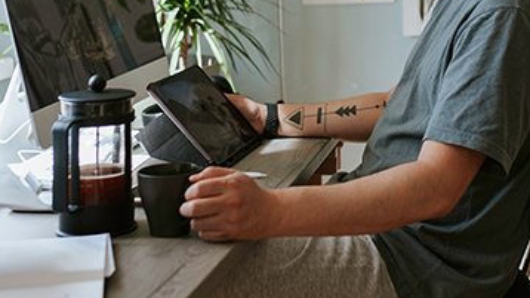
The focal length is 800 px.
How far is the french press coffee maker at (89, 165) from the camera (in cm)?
101.4
